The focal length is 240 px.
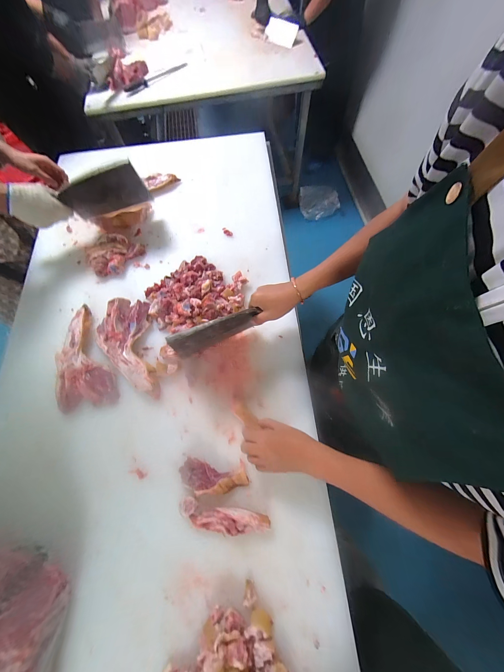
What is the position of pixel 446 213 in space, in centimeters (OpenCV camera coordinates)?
(15.9, -10.0, 19.7)

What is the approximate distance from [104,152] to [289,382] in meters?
1.03

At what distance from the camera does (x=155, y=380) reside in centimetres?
56.5

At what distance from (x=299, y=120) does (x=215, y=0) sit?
0.70 metres

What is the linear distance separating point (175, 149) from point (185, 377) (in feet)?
2.79

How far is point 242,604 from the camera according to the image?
16.92 inches

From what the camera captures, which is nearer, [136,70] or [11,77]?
[11,77]

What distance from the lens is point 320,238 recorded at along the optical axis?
5.604 ft

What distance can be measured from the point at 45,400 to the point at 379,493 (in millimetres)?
837

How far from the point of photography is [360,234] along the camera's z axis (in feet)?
1.44

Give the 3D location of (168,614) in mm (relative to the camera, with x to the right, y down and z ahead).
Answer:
(-153, 510, 441)

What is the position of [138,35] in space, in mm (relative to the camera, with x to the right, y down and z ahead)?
(-544, -1435, 1149)

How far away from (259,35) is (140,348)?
5.302 feet

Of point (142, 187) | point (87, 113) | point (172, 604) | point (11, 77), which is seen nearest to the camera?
point (172, 604)

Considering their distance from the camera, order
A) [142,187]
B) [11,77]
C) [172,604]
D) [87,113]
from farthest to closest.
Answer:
[87,113] > [11,77] > [142,187] > [172,604]

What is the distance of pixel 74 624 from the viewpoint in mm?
438

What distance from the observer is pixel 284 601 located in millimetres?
439

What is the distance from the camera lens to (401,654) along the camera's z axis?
48.9 cm

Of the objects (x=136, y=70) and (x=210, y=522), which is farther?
(x=136, y=70)

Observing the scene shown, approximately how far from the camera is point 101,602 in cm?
44.8

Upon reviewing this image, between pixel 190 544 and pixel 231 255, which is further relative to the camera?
pixel 231 255

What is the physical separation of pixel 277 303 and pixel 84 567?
65.0 centimetres

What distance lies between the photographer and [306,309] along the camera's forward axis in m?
0.54
